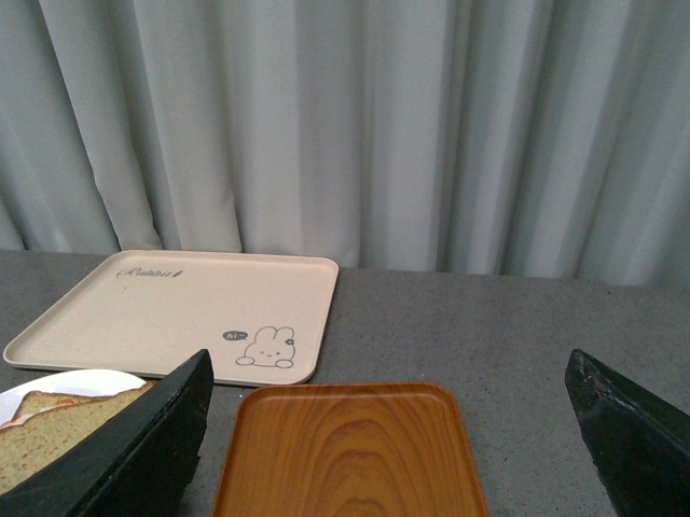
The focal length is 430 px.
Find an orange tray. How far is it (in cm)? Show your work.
Pixel: (317, 449)
Opposite edges: (229, 450), (469, 450)
Size in pixels = 469 - 229 = 240 px
True size ≈ 22.5 cm
Depth = focal length * true size / size in pixels = 430 * 22.5 / 240 = 40.3 cm
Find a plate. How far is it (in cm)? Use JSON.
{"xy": [92, 382], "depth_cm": 44.8}
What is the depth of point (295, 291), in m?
0.638
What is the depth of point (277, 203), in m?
0.654
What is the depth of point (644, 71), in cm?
54.7
